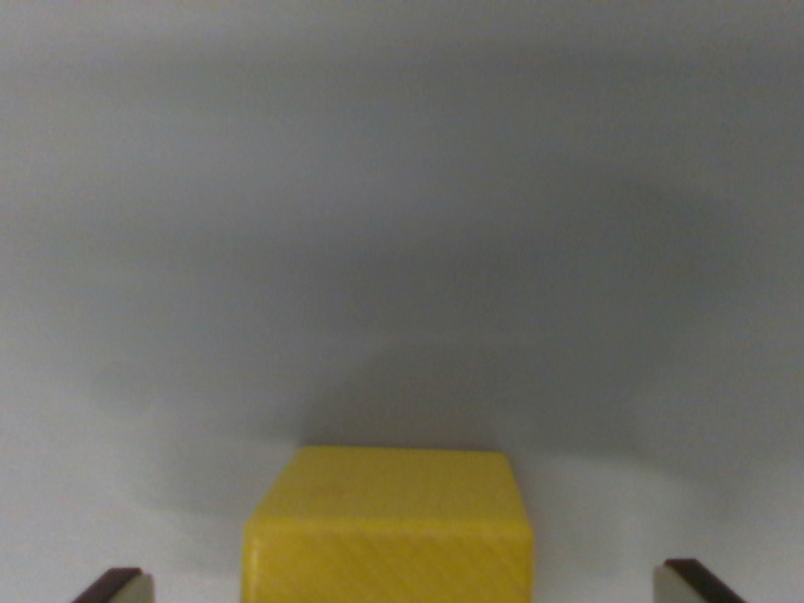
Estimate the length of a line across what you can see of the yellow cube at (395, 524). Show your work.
Actual span: about 4.2 cm
Edges: (246, 524), (528, 524)
Span in pixels = 528 - 246 = 282 px
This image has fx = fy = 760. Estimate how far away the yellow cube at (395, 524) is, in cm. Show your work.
Distance from the camera = focal length * actual span / span in pixels = 760 * 4.2 / 282 = 11.3 cm
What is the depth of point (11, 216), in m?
0.152
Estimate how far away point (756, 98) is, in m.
0.145
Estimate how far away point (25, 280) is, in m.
0.154
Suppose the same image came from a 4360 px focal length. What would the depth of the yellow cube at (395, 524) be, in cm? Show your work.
Distance from the camera = focal length * actual span / span in pixels = 4360 * 4.2 / 282 = 64.9 cm
